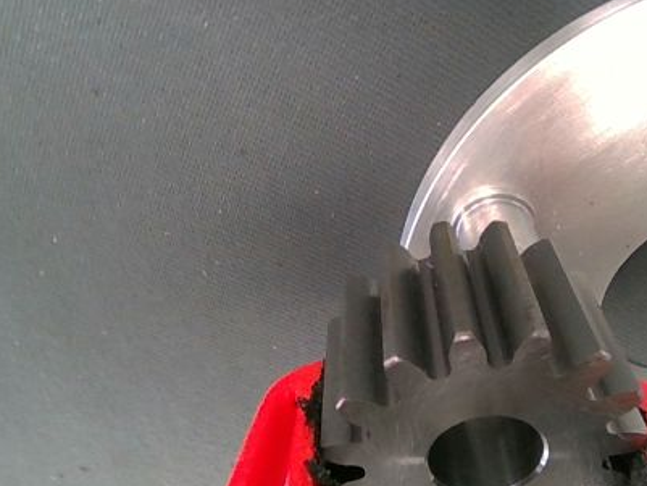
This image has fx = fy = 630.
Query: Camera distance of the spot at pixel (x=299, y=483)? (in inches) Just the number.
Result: 2.9
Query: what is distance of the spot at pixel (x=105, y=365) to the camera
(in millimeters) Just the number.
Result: 150
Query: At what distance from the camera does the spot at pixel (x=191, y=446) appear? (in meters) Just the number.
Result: 0.162
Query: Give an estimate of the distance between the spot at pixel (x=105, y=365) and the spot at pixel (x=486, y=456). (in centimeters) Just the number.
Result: 9.8
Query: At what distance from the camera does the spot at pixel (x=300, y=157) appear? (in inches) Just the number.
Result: 4.7
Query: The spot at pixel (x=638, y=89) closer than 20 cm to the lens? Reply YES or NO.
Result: YES
